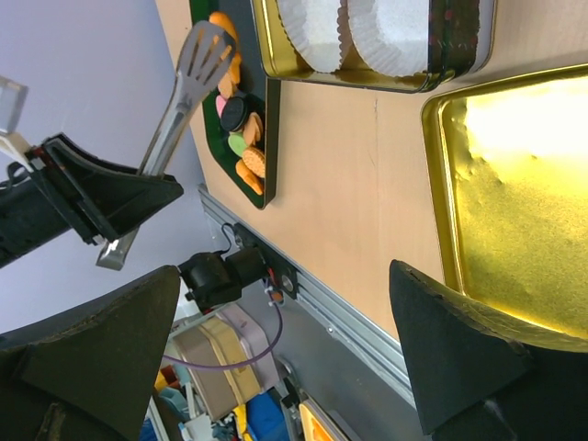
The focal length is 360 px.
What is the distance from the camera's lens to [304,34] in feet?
1.024

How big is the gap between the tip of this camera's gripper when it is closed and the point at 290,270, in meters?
0.429

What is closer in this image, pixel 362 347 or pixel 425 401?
pixel 425 401

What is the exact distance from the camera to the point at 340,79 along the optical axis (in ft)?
0.821

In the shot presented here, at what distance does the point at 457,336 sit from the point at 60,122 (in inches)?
29.34

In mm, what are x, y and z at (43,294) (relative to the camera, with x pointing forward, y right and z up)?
(754, -529, -150)

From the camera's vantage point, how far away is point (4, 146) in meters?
0.290

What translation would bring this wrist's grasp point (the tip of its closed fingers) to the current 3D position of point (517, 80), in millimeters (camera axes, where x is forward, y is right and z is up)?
(49, 128, 98)

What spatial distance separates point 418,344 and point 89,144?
73.3cm

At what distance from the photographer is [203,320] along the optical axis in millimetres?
919

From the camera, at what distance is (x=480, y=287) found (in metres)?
0.279

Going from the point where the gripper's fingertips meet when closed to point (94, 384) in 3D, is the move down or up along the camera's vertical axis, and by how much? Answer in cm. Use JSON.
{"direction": "down", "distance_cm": 2.0}

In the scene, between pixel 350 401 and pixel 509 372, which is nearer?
pixel 509 372

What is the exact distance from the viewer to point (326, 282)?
19.68 inches

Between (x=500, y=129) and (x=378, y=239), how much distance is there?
0.170m

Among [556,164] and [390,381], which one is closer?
[556,164]

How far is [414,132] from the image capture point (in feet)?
0.903

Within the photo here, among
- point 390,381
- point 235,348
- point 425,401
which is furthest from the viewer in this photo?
point 235,348

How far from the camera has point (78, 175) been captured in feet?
1.028

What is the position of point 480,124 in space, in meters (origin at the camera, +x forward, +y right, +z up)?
(0.228, 0.117, 0.062)

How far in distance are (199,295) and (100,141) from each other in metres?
0.371

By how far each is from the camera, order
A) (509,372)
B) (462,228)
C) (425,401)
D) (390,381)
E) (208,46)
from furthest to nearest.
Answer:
(390,381), (208,46), (462,228), (425,401), (509,372)

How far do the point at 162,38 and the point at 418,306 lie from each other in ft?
2.407

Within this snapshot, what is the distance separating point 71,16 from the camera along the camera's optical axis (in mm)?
589

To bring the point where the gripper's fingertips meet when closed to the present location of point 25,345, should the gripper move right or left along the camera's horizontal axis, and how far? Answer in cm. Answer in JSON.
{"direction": "left", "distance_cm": 4.6}

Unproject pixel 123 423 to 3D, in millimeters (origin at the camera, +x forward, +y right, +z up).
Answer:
(100, -48, -56)

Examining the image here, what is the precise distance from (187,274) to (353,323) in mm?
269
